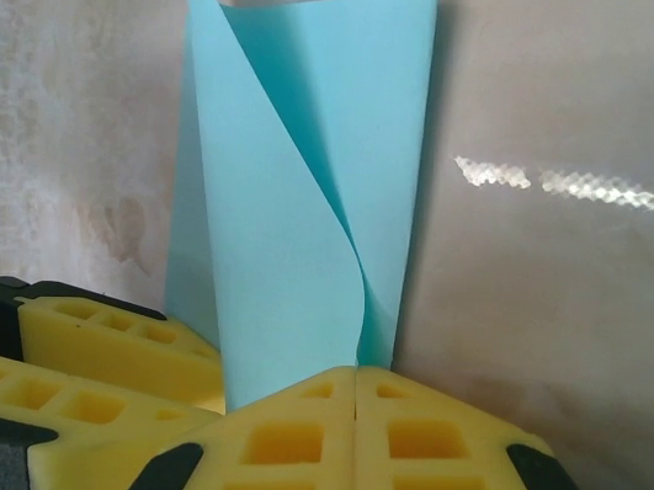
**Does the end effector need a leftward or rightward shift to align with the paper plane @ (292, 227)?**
Left.

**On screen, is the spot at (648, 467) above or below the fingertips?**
Below.

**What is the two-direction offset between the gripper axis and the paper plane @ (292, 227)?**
1.3 cm to the left, 2.6 cm up.

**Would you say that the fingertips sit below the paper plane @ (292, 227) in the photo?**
Yes.

